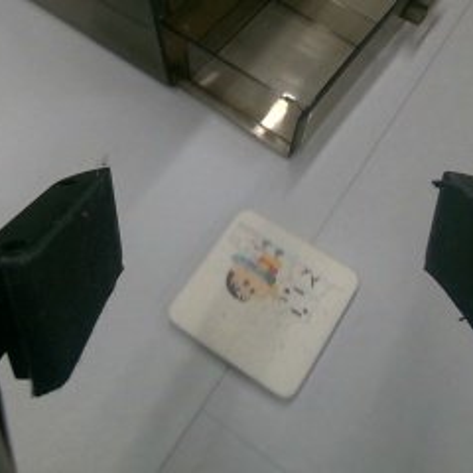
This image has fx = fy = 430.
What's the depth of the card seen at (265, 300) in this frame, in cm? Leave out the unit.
16.8
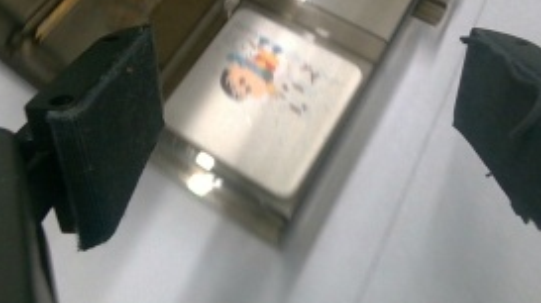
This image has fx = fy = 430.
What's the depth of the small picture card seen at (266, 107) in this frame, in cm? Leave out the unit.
16.7
